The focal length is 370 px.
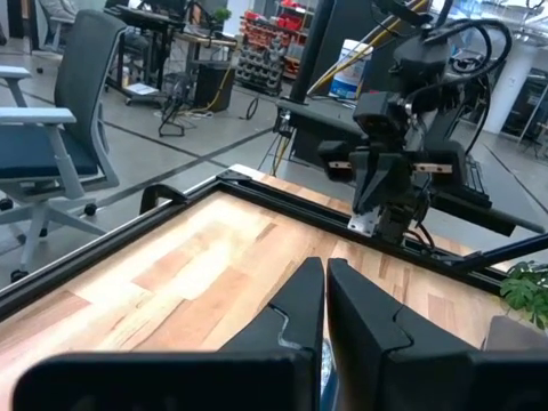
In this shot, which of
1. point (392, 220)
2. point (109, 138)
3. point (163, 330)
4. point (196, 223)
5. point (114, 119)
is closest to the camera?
point (163, 330)

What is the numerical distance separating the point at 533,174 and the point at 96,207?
522.4 cm

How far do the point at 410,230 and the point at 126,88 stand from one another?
384.0 cm

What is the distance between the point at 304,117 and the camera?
1056 millimetres

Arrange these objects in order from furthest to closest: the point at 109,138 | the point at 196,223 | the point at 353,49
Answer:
1. the point at 109,138
2. the point at 353,49
3. the point at 196,223

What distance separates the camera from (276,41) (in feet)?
15.619

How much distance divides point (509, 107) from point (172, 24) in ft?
14.702

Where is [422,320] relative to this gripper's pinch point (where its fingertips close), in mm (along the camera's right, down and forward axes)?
(12, 1, -42)

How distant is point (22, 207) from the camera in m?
1.718

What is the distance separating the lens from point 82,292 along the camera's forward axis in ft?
1.452

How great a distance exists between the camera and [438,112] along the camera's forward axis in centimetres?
48.2

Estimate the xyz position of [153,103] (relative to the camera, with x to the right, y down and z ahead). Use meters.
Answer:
(-1.309, -1.115, 4.103)

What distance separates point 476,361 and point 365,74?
141.0 centimetres

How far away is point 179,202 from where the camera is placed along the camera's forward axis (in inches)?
25.92

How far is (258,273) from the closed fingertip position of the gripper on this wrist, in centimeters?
45.6

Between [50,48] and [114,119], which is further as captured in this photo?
[50,48]

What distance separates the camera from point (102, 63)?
4.773 feet

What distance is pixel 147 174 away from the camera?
2.671m

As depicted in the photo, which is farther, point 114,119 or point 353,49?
point 114,119

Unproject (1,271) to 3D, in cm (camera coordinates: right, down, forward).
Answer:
(-113.3, 27.4, 157.8)

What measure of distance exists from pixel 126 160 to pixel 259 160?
1189mm

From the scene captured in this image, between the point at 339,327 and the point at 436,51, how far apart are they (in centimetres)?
44.1

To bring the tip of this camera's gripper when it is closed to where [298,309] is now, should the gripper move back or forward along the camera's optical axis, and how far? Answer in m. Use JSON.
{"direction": "back", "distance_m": 0.036}

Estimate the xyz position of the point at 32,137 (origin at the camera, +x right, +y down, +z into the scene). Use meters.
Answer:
(-1.018, -0.287, 1.601)

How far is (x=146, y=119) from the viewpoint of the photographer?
12.180 ft

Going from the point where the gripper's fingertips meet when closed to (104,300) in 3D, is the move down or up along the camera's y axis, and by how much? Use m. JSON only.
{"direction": "down", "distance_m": 0.092}

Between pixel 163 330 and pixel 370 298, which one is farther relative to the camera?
pixel 163 330
